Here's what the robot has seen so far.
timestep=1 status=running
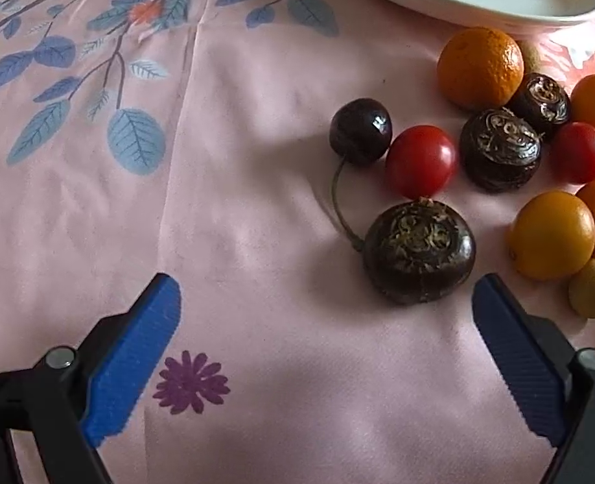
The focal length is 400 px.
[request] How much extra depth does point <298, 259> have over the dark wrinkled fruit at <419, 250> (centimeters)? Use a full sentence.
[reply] Seen from the camera, point <298, 259> lies further off than the dark wrinkled fruit at <419, 250> by about 2.1 centimetres.
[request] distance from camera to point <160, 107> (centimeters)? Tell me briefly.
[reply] Point <160, 107> lies at roughly 18.3 centimetres from the camera.
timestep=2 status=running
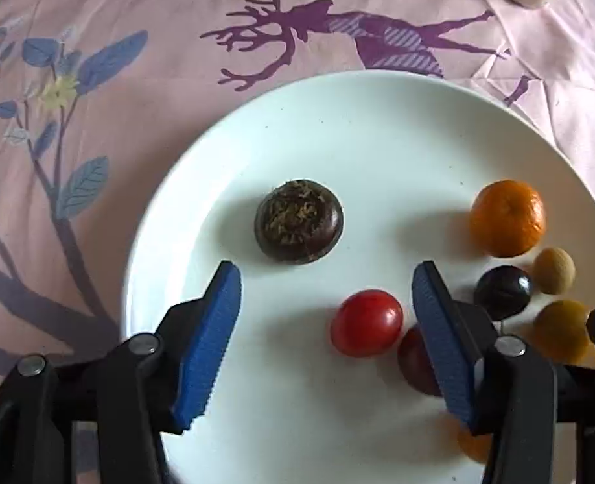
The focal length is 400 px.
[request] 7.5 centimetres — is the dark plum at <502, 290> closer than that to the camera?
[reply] no
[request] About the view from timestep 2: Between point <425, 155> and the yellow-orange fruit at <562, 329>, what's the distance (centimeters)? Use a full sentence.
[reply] Point <425, 155> and the yellow-orange fruit at <562, 329> sit about 12.4 centimetres from each other.
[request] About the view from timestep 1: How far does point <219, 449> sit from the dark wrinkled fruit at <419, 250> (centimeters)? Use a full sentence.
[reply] From the dark wrinkled fruit at <419, 250> to point <219, 449> it is 9.8 centimetres.
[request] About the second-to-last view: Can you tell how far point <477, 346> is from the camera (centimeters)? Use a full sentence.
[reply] The estimated depth of point <477, 346> from the camera is 13.7 centimetres.
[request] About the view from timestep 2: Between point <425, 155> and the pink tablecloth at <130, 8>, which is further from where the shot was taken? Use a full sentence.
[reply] Between point <425, 155> and the pink tablecloth at <130, 8>, the one that lies farther from the camera is the pink tablecloth at <130, 8>.
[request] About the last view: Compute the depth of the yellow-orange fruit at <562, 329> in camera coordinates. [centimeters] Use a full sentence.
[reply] From where the picture was taken, the yellow-orange fruit at <562, 329> is about 15.8 centimetres away.
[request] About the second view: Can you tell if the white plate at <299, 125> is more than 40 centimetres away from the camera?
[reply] no
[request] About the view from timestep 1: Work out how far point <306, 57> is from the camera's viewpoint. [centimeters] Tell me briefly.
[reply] The distance between the lens and point <306, 57> is 19.6 centimetres.
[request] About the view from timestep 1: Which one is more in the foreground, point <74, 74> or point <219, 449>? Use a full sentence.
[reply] Comparing point <74, 74> with point <219, 449>, the nearer to the camera is point <219, 449>.
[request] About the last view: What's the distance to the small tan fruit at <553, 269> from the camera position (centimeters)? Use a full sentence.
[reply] The distance from the camera to the small tan fruit at <553, 269> is 17.8 centimetres.
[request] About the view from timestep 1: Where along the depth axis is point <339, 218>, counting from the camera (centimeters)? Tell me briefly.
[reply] The depth of point <339, 218> is 15.9 centimetres.
